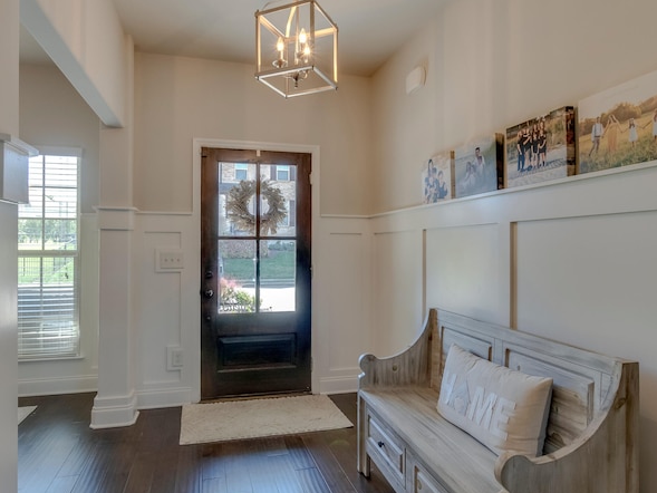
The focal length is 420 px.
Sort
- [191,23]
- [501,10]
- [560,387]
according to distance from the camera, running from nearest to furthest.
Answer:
[560,387] < [501,10] < [191,23]

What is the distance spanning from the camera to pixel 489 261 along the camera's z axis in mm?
2208

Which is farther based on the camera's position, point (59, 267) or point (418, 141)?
point (59, 267)

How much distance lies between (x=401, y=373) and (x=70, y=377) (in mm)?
2899

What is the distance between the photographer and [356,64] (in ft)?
11.7

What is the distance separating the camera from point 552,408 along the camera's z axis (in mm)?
1569

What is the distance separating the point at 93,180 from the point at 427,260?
287 cm

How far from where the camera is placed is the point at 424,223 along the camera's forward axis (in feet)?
9.32

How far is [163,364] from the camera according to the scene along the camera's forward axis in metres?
3.30

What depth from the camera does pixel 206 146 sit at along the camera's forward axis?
11.2 feet

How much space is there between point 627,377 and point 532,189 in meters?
0.88

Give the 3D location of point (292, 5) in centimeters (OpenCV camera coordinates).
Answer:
(-15, -99, 170)

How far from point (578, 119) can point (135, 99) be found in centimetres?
304

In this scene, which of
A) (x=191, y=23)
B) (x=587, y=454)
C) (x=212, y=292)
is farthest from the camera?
(x=212, y=292)

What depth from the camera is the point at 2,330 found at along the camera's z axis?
3.88 ft

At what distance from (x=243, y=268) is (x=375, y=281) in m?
1.17

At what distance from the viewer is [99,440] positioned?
270 centimetres

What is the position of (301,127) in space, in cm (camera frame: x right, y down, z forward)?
(-24, -104, 364)

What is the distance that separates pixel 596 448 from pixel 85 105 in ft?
13.6

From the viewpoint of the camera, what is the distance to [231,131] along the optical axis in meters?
3.47

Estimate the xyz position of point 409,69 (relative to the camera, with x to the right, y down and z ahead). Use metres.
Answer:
(0.61, -1.32, 3.12)

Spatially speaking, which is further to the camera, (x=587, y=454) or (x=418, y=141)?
(x=418, y=141)

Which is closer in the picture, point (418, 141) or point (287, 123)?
point (418, 141)
